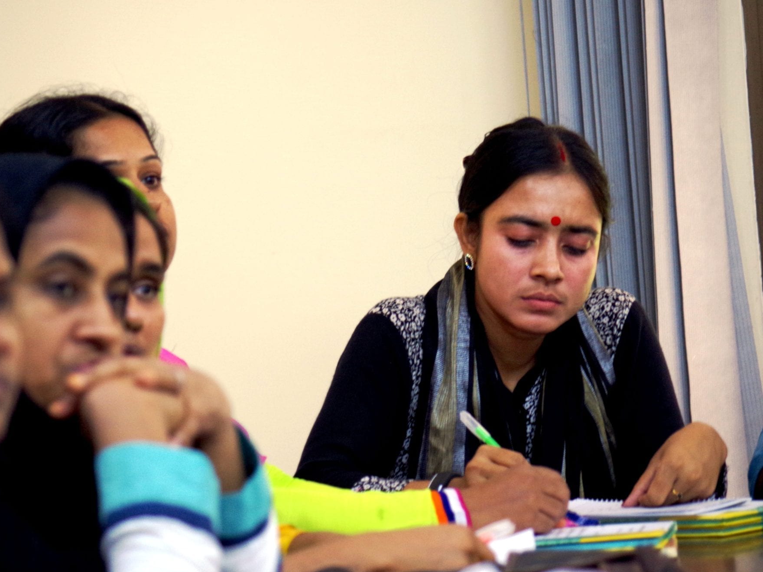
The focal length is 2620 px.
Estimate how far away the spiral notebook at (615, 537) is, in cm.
239.0
